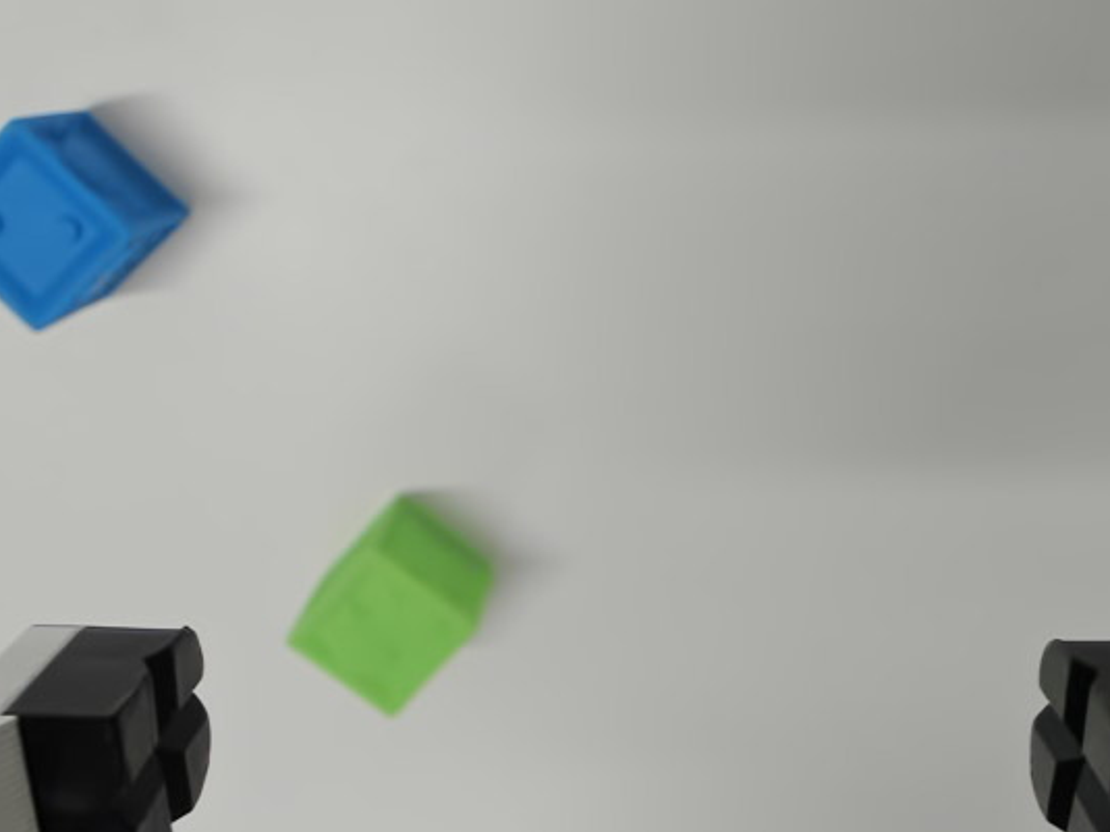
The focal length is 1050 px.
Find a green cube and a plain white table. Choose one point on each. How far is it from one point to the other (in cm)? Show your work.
Green cube: pixel (395, 598), depth: about 41.0 cm
Plain white table: pixel (835, 299), depth: about 42.9 cm
Offset across the image: about 21.1 cm
Depth offset = 42.9 - 41.0 = 1.9 cm
Straight-line distance = sqrt(offset across the image^2 + depth offset^2) = sqrt(21.1^2 + 1.9^2) = 21.2 cm
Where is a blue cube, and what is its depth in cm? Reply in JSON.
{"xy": [61, 214], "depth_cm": 37.3}
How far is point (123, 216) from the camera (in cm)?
37.5
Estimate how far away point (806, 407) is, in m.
0.44
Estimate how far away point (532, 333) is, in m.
0.43
